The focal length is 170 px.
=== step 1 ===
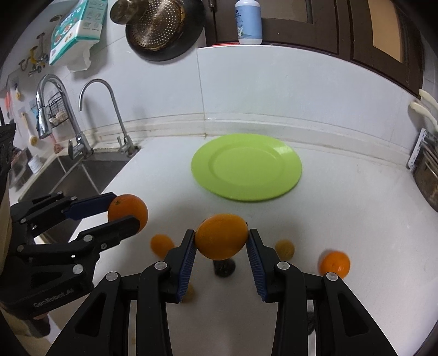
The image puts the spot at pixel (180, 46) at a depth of 28.4 cm.
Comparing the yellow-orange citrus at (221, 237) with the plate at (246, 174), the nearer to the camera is the yellow-orange citrus.
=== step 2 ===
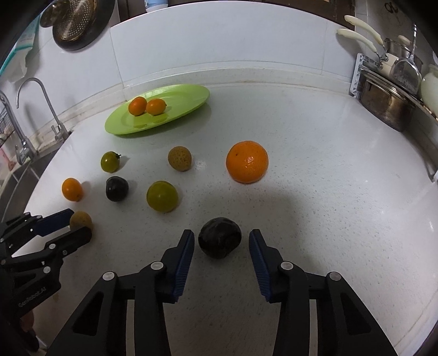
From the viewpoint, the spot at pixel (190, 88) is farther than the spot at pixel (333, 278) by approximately 27.0 cm.
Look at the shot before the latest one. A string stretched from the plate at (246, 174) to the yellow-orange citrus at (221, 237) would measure 22.8 cm.
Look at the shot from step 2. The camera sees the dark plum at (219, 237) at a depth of 10.6 cm.
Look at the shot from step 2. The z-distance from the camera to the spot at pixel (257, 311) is 9.3 cm.
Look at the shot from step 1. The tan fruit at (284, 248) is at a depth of 18.8 cm.
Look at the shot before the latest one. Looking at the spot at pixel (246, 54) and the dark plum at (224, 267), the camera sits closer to the dark plum at (224, 267).
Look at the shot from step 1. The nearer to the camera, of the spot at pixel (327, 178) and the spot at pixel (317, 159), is the spot at pixel (327, 178).
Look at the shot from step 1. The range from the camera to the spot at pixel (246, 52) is 29.2 cm.
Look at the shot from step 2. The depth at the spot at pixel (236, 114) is 26.4 cm.
